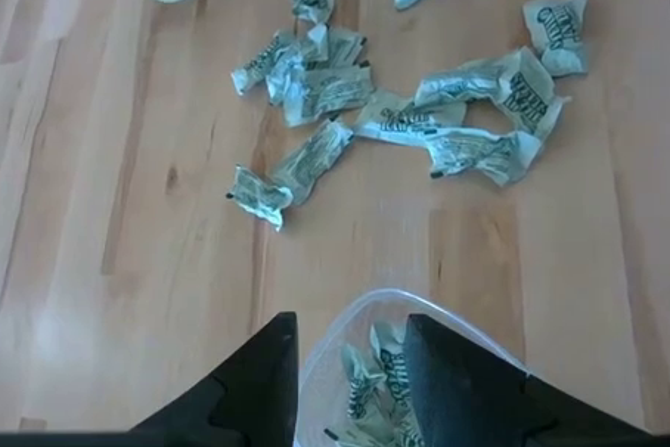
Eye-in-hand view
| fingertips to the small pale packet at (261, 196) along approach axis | 7.1 inches. |
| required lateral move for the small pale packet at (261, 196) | Left. |
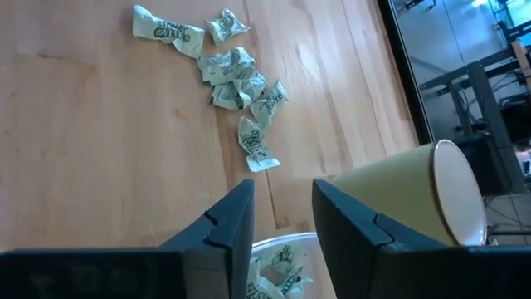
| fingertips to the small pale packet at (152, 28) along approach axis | 5.5 inches. |
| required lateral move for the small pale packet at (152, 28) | Left. |
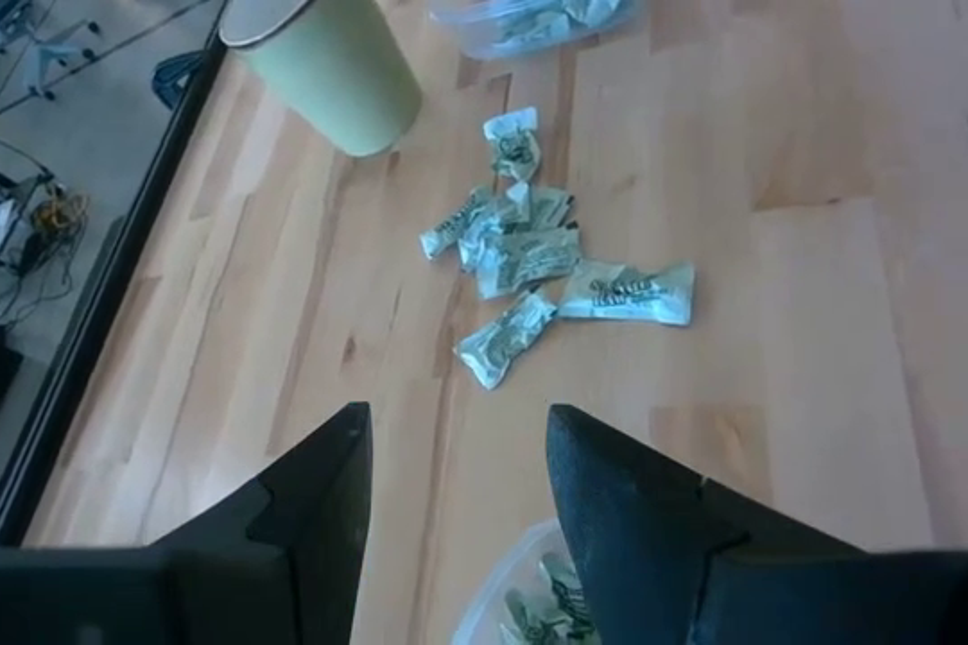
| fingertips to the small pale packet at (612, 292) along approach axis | 6.6 inches. |
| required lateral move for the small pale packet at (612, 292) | Right. |
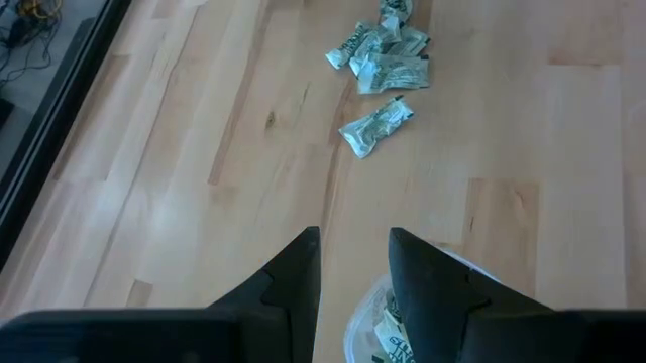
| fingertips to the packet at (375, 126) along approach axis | 6.3 inches. |
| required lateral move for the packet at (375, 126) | Right. |
